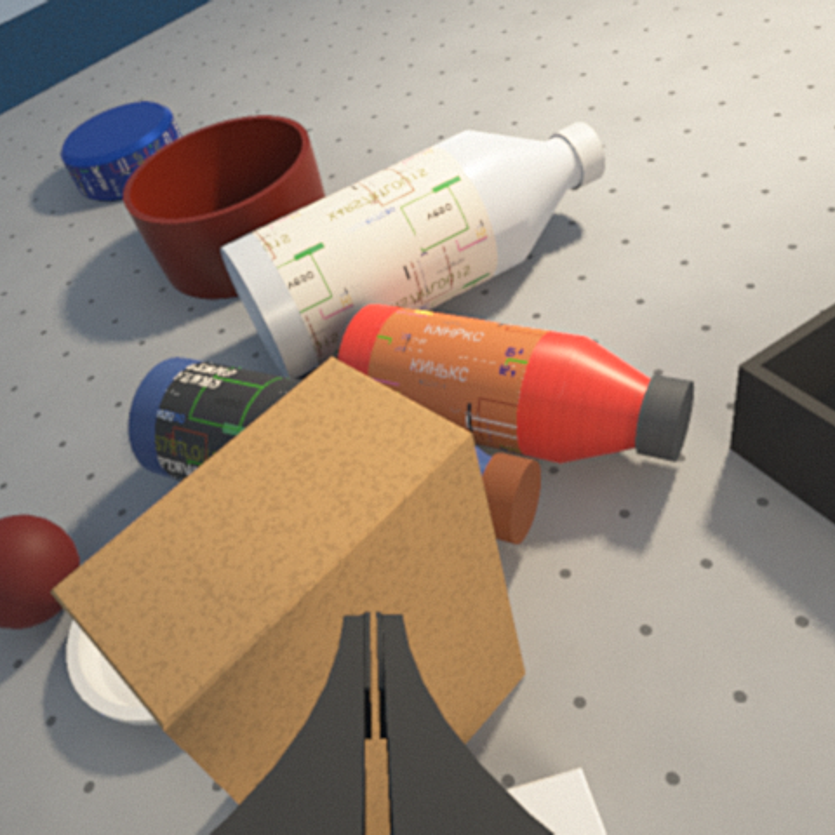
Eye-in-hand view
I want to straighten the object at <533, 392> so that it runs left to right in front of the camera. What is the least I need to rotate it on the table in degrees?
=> 26
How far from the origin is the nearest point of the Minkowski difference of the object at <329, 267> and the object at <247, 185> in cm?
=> 3.1
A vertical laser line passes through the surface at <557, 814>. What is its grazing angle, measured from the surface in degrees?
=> 90
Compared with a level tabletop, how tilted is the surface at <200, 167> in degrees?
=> 88
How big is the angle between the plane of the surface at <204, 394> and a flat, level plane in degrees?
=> 8
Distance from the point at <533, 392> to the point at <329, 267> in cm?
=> 11.2
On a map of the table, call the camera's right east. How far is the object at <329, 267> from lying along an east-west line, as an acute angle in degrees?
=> 28
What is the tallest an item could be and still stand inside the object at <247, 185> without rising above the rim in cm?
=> 5.1
